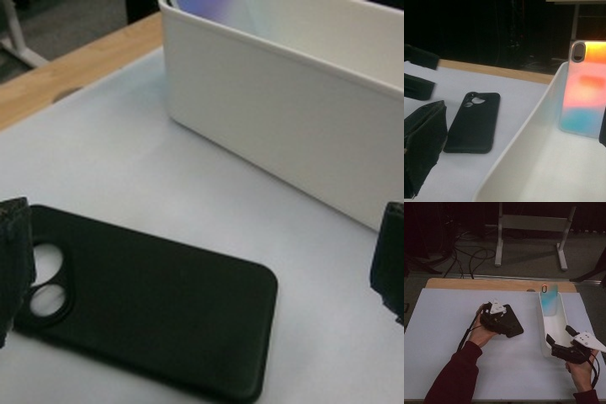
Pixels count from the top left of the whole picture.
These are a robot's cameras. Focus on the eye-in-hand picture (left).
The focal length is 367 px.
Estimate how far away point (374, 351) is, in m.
0.186
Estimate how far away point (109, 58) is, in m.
0.422
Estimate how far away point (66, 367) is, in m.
0.180
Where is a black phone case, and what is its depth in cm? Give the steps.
Pixel: (148, 307)
Edges: (51, 281), (268, 340)
Apparent span = √((268 - 51)² + (340 - 281)²) = 225 px
Actual span ≈ 11.8 cm
Distance = focal length × actual span / apparent span = 367 × 11.8 / 225 = 19.2 cm
